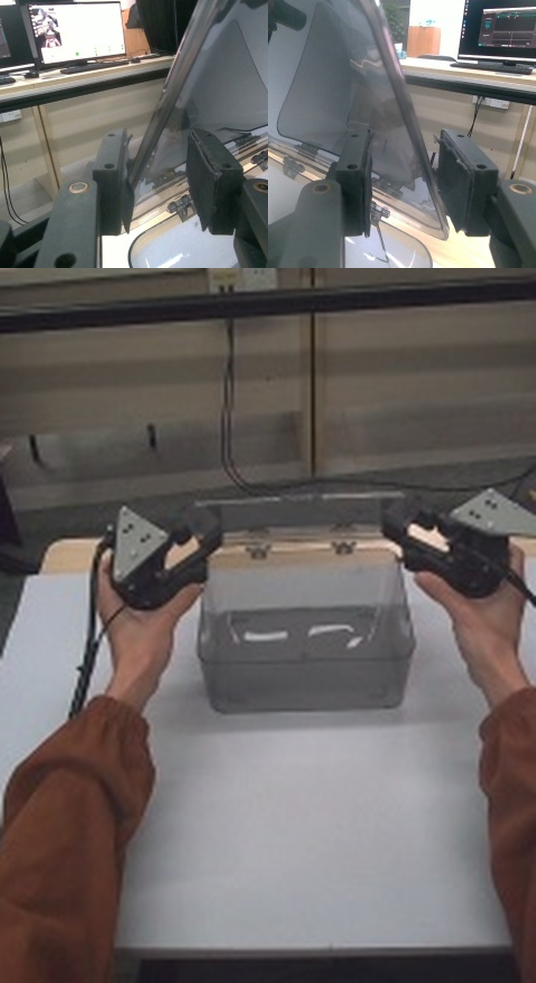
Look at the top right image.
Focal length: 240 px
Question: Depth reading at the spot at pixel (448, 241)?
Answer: 320 mm.

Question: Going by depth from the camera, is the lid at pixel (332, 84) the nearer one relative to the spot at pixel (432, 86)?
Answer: Yes.

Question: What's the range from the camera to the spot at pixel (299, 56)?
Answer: 149 mm.

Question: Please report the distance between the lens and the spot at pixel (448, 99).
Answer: 1349 mm.

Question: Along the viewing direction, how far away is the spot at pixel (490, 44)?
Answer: 1493 mm.

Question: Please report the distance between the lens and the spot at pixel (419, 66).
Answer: 1368 mm.

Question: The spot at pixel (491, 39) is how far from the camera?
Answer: 1482 mm.

